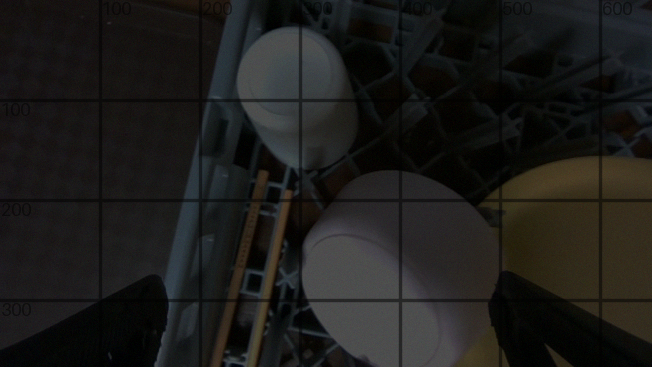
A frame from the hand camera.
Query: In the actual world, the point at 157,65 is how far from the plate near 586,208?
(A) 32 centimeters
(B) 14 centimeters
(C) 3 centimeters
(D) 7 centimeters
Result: A
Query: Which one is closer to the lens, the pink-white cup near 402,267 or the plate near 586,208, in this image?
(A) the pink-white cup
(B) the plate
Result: A
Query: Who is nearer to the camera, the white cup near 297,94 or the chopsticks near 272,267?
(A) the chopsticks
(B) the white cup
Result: B
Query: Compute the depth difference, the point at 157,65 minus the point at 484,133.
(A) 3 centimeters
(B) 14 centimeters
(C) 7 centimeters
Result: C
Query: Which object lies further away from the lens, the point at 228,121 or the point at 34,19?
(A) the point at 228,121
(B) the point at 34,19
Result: B
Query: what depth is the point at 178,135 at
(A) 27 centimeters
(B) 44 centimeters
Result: A
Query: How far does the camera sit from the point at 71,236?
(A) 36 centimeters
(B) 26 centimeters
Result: B
